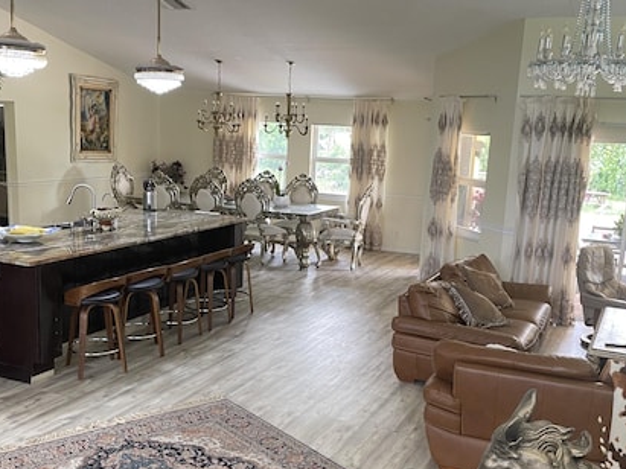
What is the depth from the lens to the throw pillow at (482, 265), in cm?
732.4
